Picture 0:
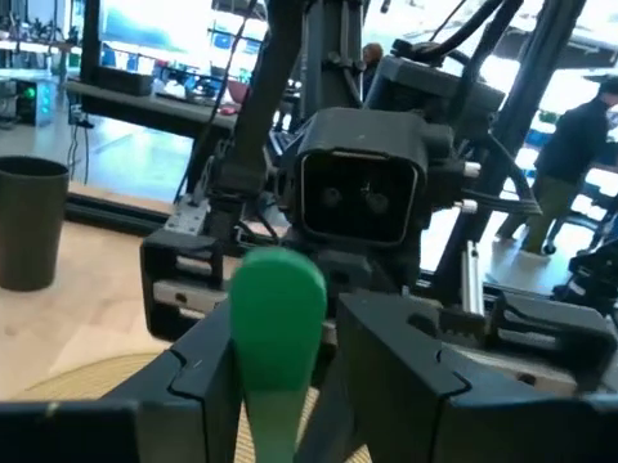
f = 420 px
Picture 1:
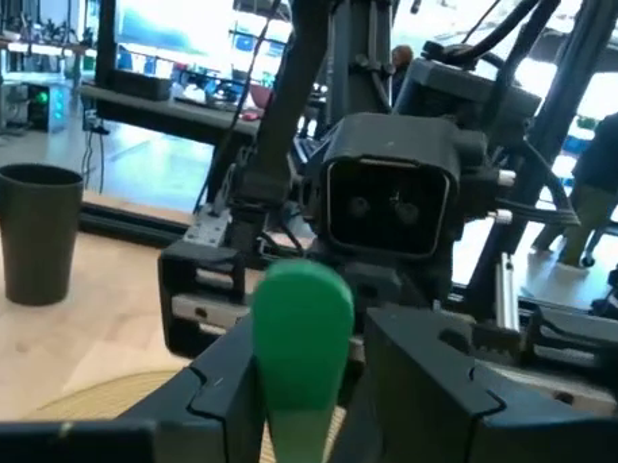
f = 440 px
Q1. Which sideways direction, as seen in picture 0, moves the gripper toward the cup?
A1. Left.

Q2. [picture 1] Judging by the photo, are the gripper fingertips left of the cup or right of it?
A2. Right.

